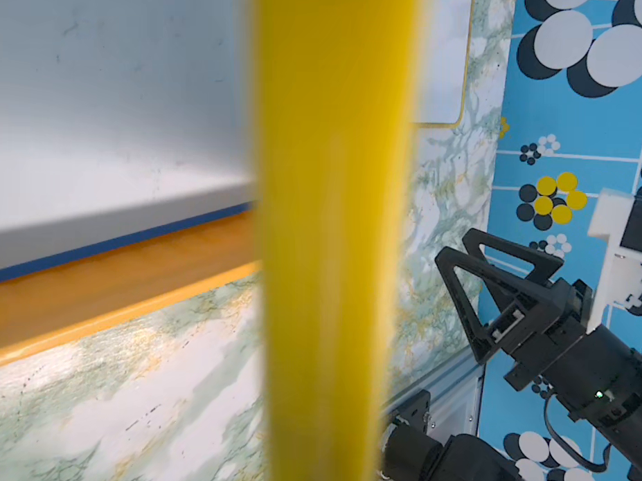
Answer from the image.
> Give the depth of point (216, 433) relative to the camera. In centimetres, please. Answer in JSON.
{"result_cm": 38.5}
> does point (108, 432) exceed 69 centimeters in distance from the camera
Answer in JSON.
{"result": false}
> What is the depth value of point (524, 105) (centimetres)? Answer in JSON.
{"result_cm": 75.0}
